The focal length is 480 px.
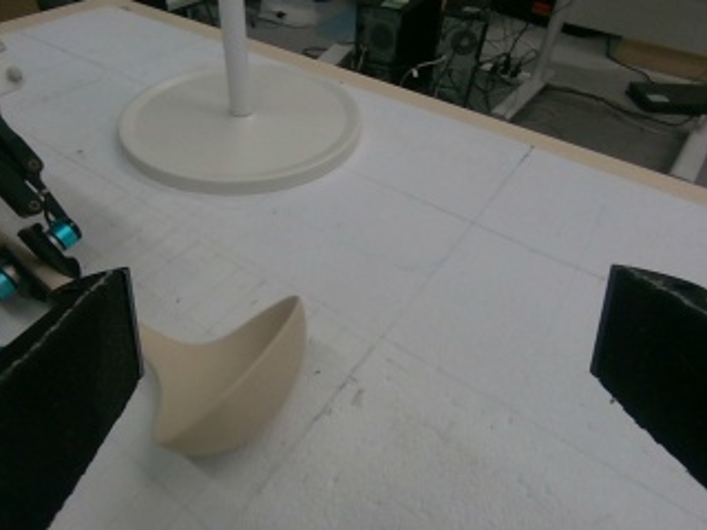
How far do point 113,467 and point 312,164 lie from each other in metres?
0.244

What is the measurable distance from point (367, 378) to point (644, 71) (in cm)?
259.4

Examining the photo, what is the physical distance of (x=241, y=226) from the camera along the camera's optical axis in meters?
0.326

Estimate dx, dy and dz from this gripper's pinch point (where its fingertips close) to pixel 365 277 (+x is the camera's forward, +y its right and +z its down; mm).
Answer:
(189, 8, 1)

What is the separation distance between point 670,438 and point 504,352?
193 millimetres

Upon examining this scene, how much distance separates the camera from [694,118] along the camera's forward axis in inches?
77.13

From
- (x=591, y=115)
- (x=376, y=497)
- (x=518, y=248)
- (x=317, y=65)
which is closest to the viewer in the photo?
(x=376, y=497)

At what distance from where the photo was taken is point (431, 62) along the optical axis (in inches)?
65.89

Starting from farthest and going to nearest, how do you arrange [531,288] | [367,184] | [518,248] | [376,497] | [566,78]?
[566,78], [367,184], [518,248], [531,288], [376,497]

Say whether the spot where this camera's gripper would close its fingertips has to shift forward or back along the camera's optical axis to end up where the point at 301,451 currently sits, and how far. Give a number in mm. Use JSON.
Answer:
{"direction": "forward", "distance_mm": 107}

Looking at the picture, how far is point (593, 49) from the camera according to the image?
2.470 metres

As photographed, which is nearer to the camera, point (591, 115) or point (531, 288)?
point (531, 288)

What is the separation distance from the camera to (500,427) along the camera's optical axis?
0.780 ft

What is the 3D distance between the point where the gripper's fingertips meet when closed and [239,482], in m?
0.139

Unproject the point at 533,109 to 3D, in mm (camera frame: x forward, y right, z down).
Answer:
(1955, 706, -616)

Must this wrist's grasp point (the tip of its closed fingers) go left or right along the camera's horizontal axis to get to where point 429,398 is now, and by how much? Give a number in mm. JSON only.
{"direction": "right", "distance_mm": 38}

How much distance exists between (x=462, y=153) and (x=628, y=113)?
1.923 metres

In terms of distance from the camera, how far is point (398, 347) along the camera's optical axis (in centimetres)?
26.6

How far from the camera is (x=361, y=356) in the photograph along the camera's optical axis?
0.259 m

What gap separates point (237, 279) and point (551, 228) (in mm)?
221

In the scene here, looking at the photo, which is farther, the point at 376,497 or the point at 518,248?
the point at 518,248

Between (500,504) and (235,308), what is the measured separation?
165mm

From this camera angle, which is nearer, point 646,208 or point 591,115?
point 646,208

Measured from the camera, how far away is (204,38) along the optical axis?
0.563 metres

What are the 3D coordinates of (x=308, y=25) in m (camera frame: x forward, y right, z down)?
(2.516, -0.243, -1.268)

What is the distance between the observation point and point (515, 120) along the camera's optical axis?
6.149 ft

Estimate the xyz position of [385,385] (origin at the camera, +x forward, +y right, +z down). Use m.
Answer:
(0.248, 0.016, 0.062)
